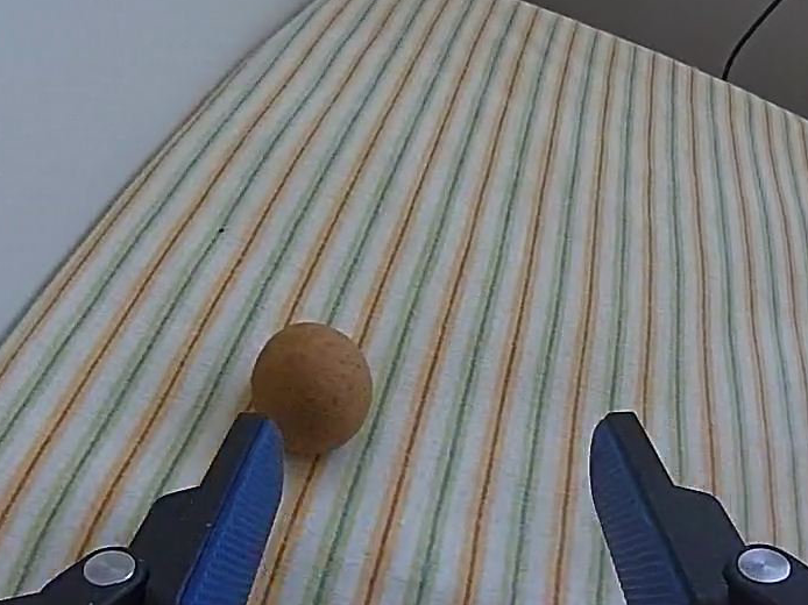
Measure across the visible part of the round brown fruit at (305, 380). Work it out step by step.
True size ≈ 2.5 cm
Endpoints: (268, 339), (355, 435)
Apparent size = √((355 − 268)² + (435 − 339)²) = 130 px
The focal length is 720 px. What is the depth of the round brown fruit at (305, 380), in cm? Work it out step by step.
Distance = focal length × true size ÷ apparent size = 720 × 2.5 ÷ 130 = 13.8 cm
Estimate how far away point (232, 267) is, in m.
0.17
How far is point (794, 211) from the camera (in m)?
0.24
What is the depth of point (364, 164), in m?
0.20
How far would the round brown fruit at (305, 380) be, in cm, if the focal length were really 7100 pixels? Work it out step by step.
Distance = focal length × true size ÷ apparent size = 7100 × 2.5 ÷ 130 = 136.5 cm
